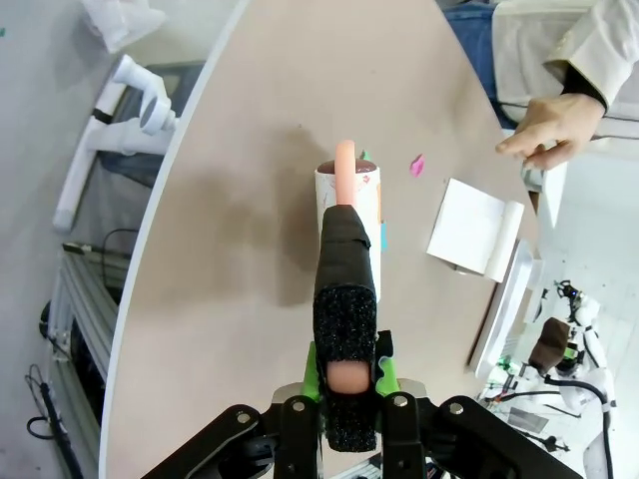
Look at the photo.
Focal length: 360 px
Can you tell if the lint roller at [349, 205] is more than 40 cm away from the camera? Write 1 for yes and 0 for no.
0
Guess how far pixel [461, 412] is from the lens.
8.8 cm
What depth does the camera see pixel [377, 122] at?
30.8 cm
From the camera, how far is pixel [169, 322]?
21.0 cm
